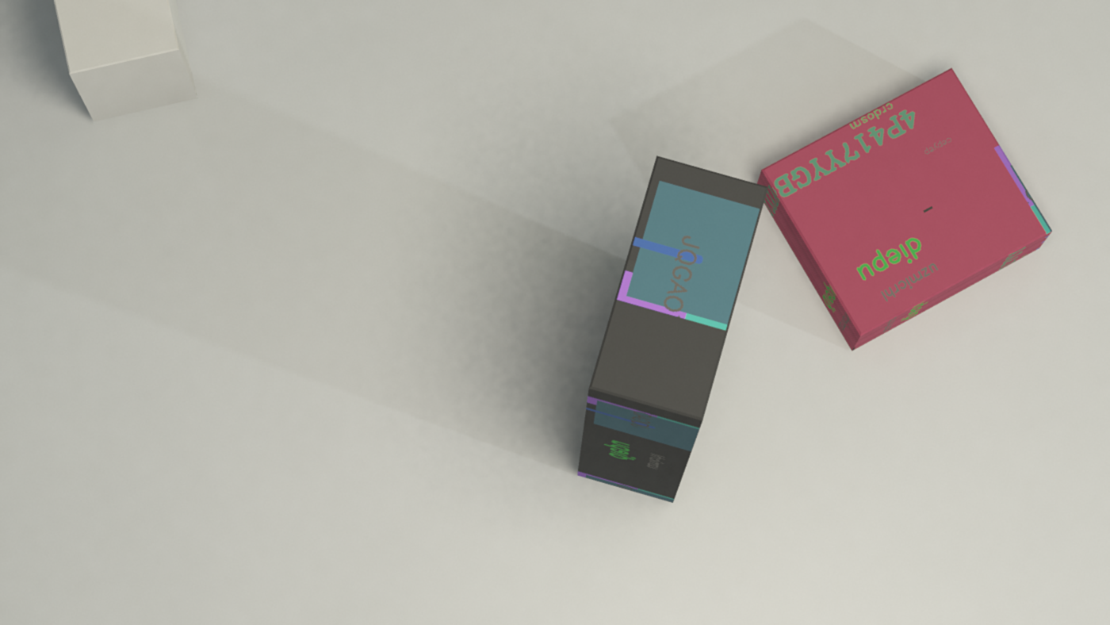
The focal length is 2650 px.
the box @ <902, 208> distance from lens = 41 inches
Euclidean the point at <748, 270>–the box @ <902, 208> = 3 inches
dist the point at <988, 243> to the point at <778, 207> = 3 inches
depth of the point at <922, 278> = 41 inches
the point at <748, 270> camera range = 42 inches
